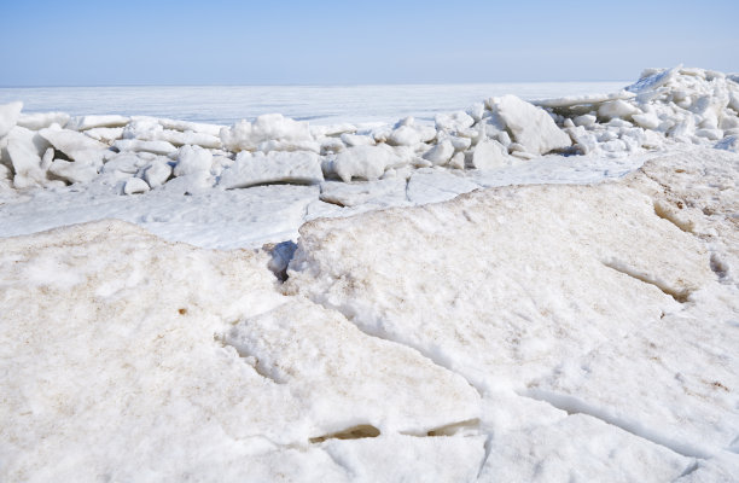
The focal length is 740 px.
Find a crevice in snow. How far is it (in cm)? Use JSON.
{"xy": [614, 422], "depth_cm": 383.5}
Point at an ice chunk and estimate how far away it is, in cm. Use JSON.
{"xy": [507, 278], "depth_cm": 478.8}
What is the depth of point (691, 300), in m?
4.957
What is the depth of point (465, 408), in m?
3.822
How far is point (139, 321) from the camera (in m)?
4.054
